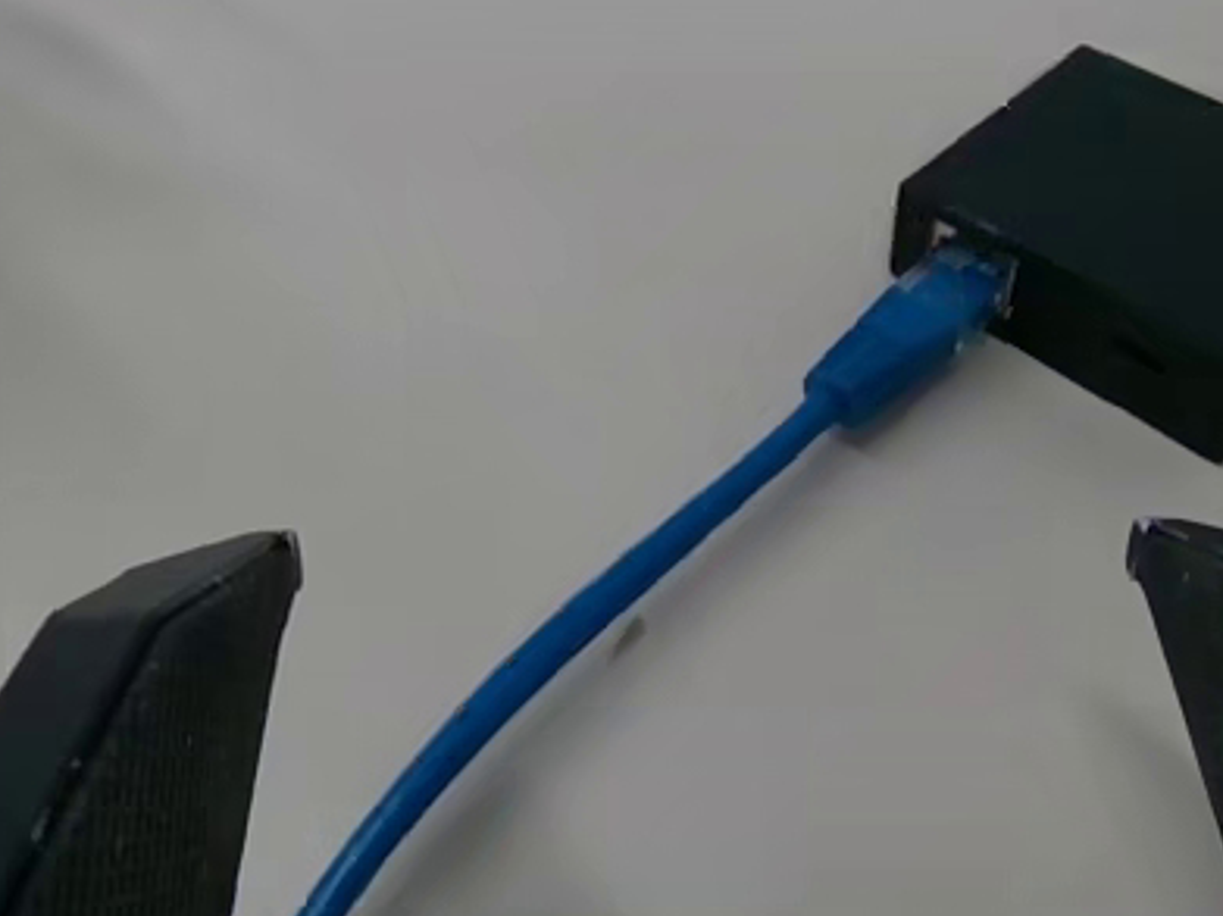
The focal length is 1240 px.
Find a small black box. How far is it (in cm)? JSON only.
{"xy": [1193, 245], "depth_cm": 15.9}
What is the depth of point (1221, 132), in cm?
17.1
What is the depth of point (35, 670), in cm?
7.1
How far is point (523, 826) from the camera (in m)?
0.138
